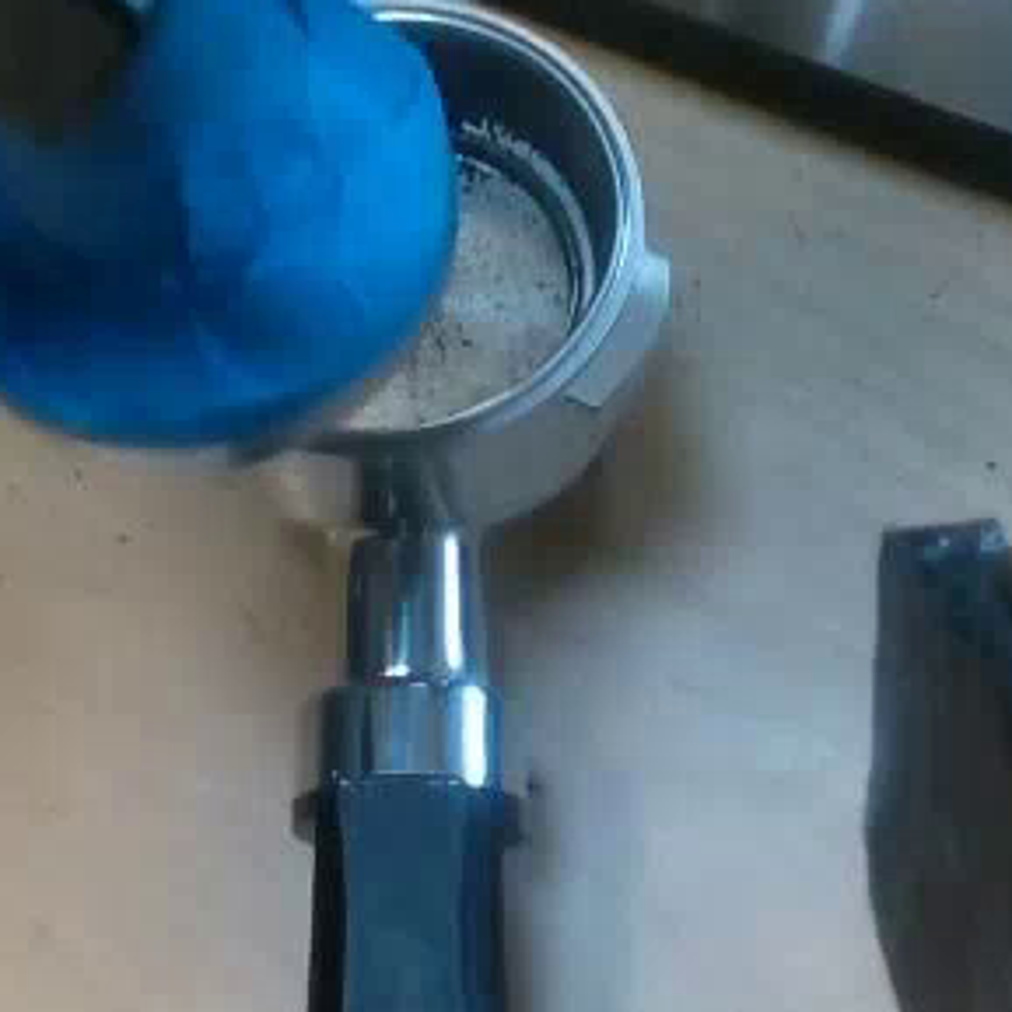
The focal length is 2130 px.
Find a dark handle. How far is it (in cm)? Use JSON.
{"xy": [404, 947], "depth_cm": 22.3}
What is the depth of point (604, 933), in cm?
25.5
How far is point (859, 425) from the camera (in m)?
0.291
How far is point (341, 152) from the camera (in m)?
0.184
